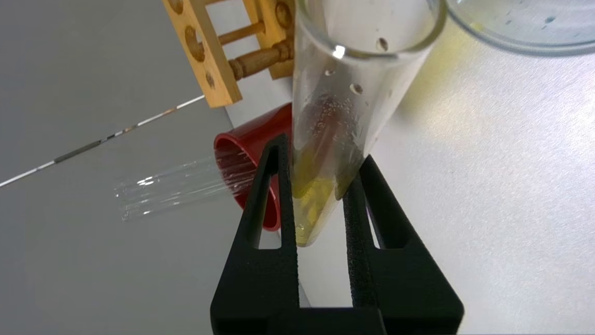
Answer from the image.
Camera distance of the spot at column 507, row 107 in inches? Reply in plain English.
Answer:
From the viewpoint of this photo, the spot at column 507, row 107 is 6.7 inches away.
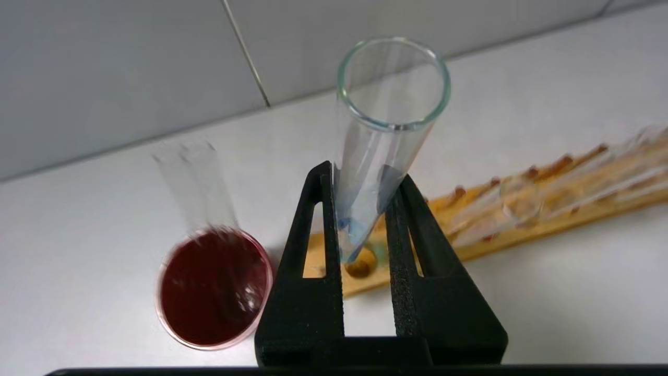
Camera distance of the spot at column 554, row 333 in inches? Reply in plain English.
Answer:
From the viewpoint of this photo, the spot at column 554, row 333 is 11.2 inches away.
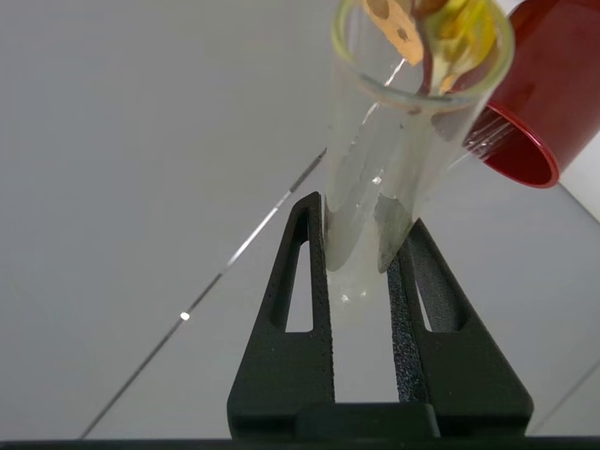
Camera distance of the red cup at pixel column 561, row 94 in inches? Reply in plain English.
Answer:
From the viewpoint of this photo, the red cup at pixel column 561, row 94 is 7.2 inches away.
